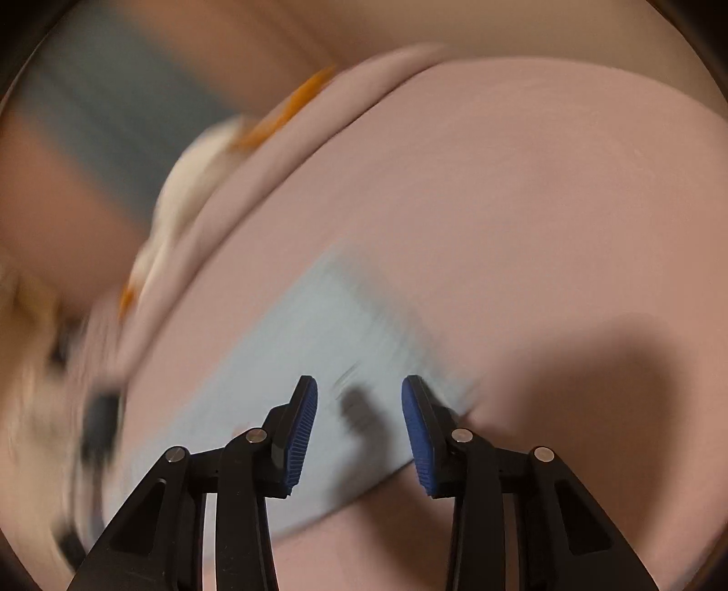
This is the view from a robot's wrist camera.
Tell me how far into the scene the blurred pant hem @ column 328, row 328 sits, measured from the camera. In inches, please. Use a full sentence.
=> The blurred pant hem @ column 328, row 328 has a depth from the camera of 6.7 in.
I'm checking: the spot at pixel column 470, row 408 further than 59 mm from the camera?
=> yes
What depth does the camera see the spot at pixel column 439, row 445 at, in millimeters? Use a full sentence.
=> The spot at pixel column 439, row 445 lies at roughly 70 mm from the camera.
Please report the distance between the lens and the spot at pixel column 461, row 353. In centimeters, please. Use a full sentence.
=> From where the picture was taken, the spot at pixel column 461, row 353 is about 11.1 cm away.
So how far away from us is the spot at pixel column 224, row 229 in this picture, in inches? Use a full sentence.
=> In this image, the depth of the spot at pixel column 224, row 229 is roughly 18.5 in.
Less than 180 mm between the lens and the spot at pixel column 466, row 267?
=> yes
